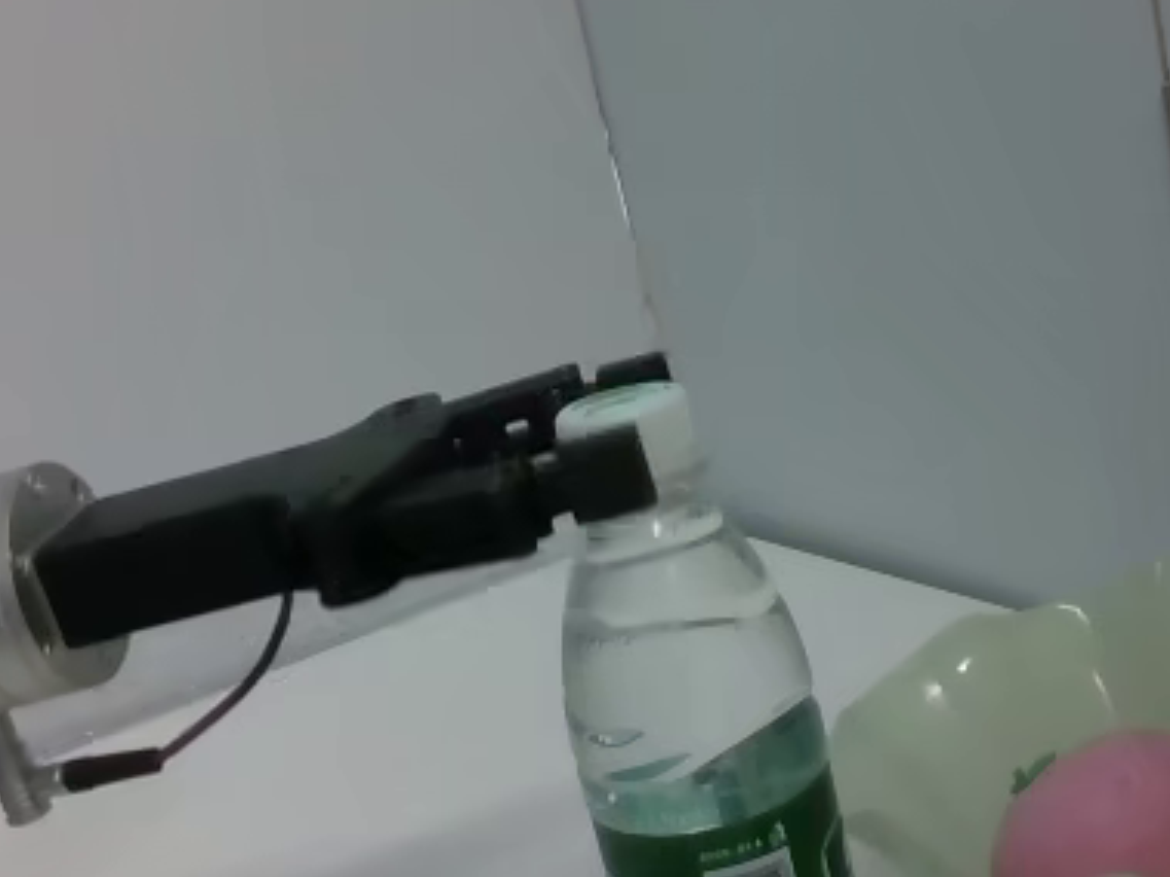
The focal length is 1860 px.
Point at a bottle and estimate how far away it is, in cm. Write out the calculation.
Position in the image: (696, 721)
Edge pixels: (585, 788), (822, 730)
Apparent span = sqrt((822 - 585)^2 + (788 - 730)^2) = 244 px
Actual span ≈ 5.6 cm
Depth = focal length * actual span / apparent span = 1860 * 5.6 / 244 = 42.7 cm
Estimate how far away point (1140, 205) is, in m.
0.607
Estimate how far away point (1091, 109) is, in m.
0.614
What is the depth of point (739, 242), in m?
0.844
